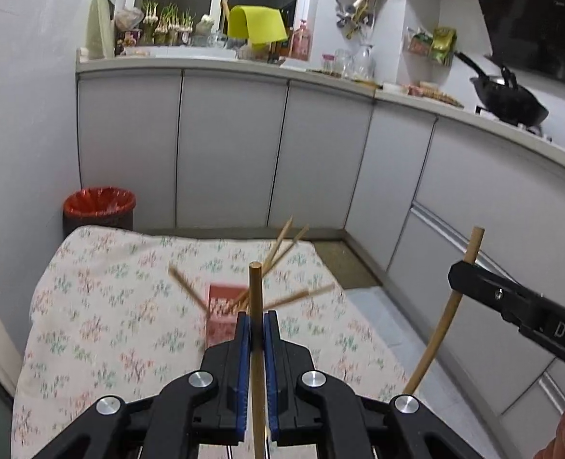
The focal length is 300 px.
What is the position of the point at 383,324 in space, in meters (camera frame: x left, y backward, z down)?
(-0.369, -0.995, 0.335)

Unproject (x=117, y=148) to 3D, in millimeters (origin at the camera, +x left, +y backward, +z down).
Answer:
(598, -944, -310)

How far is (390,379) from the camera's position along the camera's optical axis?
41.6 centimetres

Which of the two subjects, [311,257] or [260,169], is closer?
[311,257]

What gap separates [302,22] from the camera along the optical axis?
1.440 m

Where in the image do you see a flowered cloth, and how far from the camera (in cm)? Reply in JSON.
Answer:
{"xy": [108, 316], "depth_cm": 42.3}

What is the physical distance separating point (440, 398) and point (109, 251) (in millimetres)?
994

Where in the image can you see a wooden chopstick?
[257,364]

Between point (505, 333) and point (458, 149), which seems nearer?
point (505, 333)

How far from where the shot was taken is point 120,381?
0.329 meters

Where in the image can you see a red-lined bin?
(99, 208)

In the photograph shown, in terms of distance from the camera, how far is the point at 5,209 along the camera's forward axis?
1.400 ft

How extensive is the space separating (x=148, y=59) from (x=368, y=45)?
49.38 inches

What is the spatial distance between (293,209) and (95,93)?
3.098ft

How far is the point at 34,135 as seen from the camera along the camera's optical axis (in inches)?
21.26

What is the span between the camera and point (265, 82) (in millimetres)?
1010

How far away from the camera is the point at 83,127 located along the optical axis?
86.1 cm

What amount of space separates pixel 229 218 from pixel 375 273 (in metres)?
0.672

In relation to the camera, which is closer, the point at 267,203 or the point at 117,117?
the point at 117,117

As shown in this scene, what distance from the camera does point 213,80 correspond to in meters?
0.950
